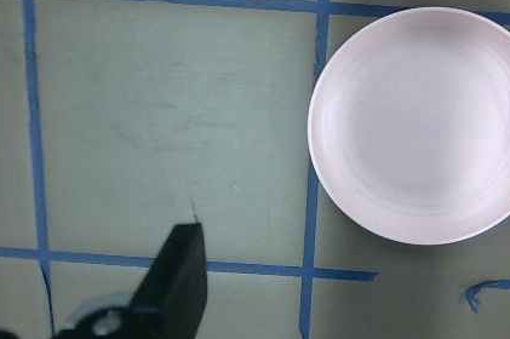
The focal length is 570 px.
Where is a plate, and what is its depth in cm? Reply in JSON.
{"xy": [429, 118], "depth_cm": 46.4}
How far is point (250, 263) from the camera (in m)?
0.500
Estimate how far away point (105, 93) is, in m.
0.459
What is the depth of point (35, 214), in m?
0.486
